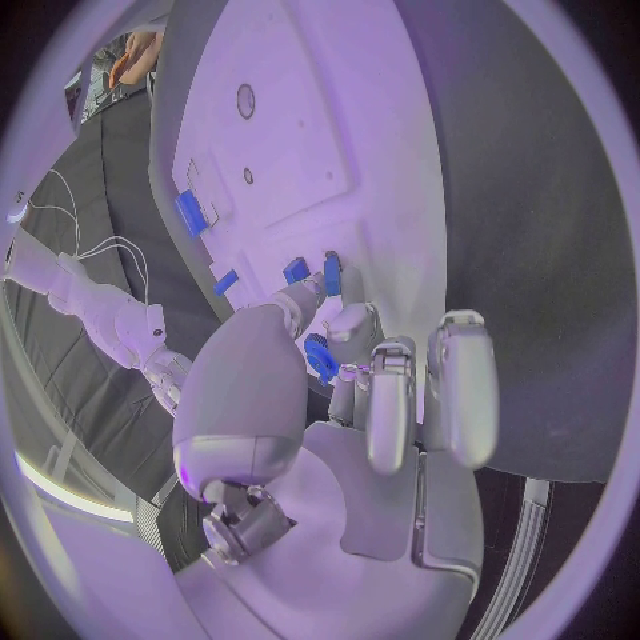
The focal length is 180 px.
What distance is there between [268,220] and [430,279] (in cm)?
13.4

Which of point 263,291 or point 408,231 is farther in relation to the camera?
point 263,291

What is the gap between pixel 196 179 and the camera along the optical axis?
0.507ft

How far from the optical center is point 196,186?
16.4 cm

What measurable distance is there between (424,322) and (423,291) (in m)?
0.02

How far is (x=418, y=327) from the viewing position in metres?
0.13

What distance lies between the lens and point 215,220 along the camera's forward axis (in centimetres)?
17.4

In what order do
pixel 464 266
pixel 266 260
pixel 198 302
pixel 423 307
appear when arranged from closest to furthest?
pixel 464 266
pixel 423 307
pixel 266 260
pixel 198 302

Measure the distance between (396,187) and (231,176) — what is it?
0.511ft

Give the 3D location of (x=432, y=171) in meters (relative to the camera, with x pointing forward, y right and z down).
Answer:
(0.068, 0.053, -0.059)

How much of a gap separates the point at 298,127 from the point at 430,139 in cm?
7.4

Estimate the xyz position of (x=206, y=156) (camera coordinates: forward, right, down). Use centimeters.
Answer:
(14.1, -12.8, -14.4)

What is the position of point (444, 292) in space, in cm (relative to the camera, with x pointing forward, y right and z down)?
(10.0, 7.7, -1.5)

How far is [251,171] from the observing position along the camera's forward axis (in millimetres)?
124

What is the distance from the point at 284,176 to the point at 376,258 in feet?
0.26

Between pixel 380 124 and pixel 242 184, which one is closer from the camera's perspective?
pixel 380 124

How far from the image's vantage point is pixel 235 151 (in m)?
0.12

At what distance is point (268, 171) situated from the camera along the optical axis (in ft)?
0.38

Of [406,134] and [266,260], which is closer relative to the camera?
[406,134]

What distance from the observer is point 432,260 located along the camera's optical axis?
0.09 meters

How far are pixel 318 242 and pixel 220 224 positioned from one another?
17.7 centimetres

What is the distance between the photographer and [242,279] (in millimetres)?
262

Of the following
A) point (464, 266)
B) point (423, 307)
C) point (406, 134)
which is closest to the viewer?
point (406, 134)
